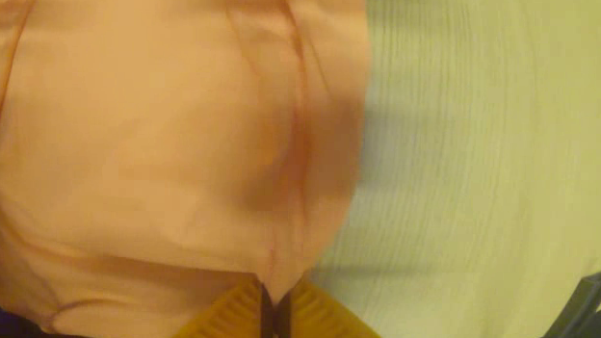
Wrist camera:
1. Is the spot at pixel x=263, y=318 farther from the camera than the spot at pixel x=297, y=136?
(A) No (B) Yes
A
2. Let me know the depth of the spot at pixel x=252, y=257.
(A) 8 inches (B) 18 inches (C) 12 inches (D) 5 inches
D
3. From this vantage point, how far off is the spot at pixel x=63, y=133?
(A) 5 inches (B) 2 inches (C) 3 inches
A
4. What distance is the spot at pixel x=496, y=56 from the camera at?
(A) 5 inches (B) 3 inches
A
5. What distance is the spot at pixel x=241, y=300 from the camera at?
(A) 5 inches (B) 8 inches (C) 15 inches
A
